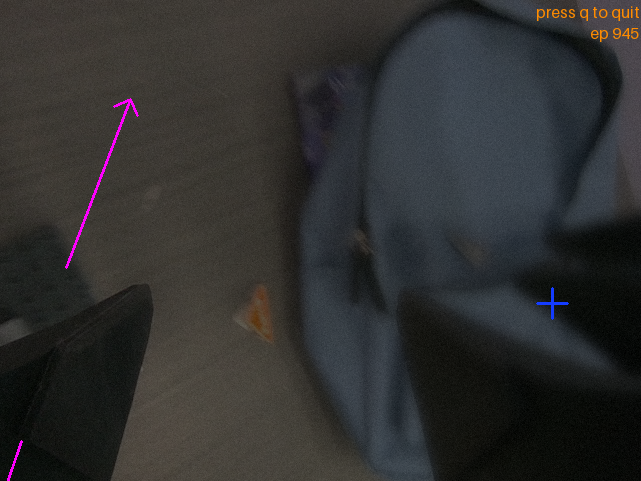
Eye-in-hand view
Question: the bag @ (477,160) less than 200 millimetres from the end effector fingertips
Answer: no

